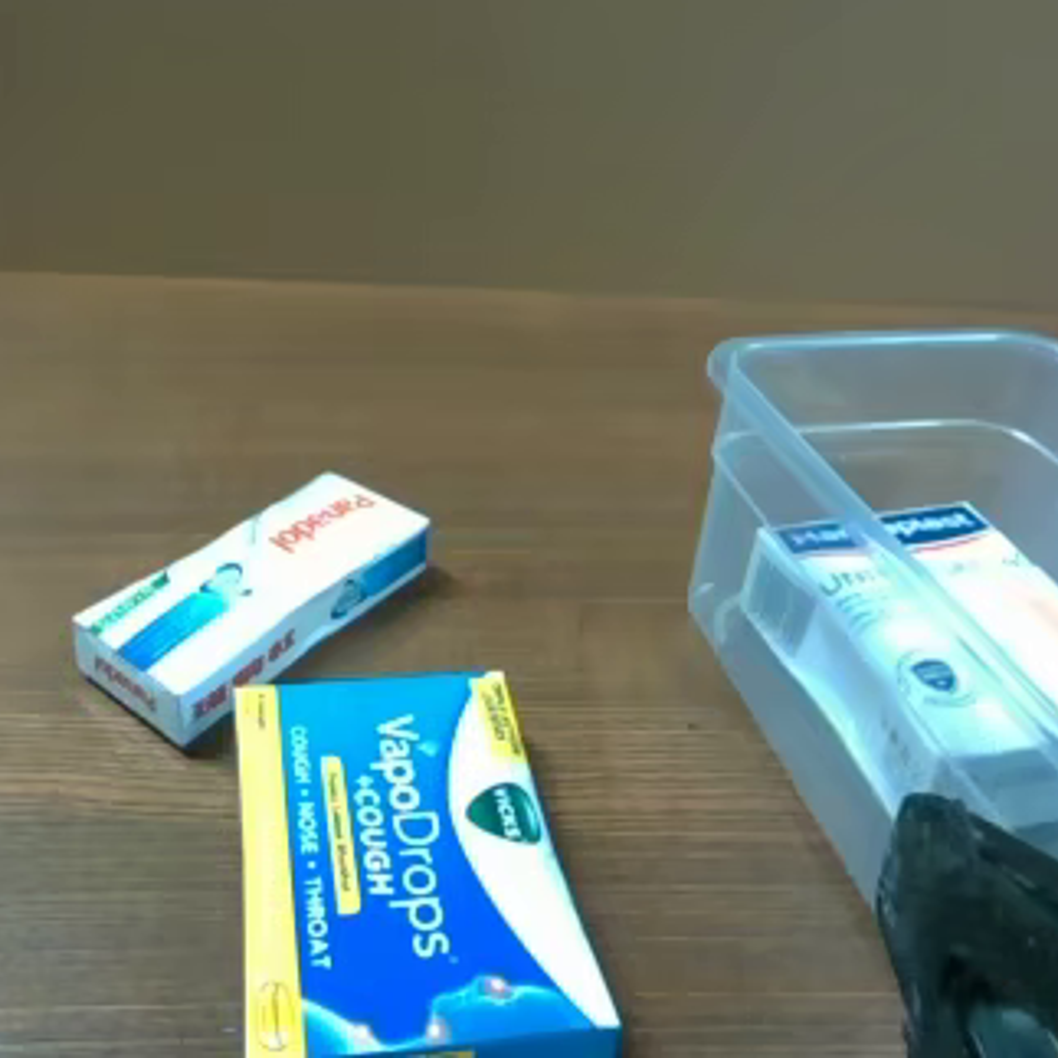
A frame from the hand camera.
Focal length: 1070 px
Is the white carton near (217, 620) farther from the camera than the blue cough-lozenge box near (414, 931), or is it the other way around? the white carton
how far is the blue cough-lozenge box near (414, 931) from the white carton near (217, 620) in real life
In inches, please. 4.7 inches
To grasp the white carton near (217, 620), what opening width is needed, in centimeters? 4.7 centimeters
